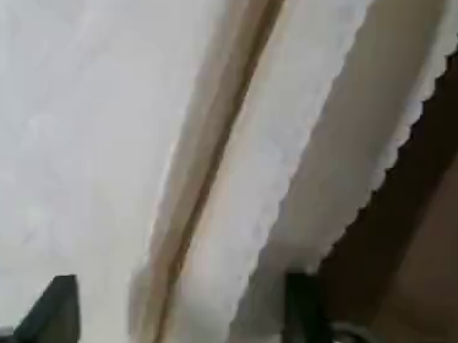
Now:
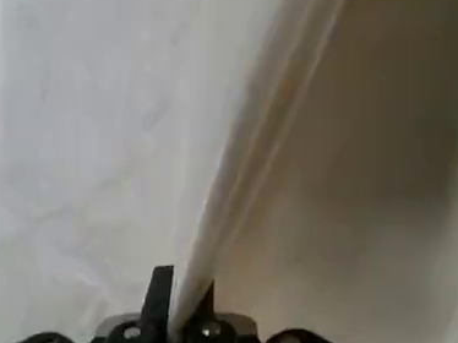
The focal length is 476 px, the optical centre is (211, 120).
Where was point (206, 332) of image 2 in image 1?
on the gripper
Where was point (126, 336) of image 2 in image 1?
on the gripper
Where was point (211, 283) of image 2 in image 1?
on the gripper
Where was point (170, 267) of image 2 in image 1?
on the gripper
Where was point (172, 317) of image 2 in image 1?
on the gripper
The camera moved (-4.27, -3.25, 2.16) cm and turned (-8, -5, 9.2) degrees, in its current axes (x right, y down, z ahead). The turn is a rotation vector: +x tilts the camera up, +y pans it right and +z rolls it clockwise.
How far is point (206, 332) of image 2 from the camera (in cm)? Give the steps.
In image 1: it moves with the camera, so can't triangulate
Depth by eye ≈ 10.8 cm
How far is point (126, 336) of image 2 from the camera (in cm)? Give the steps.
In image 1: it moves with the camera, so can't triangulate
Depth by eye ≈ 10.7 cm
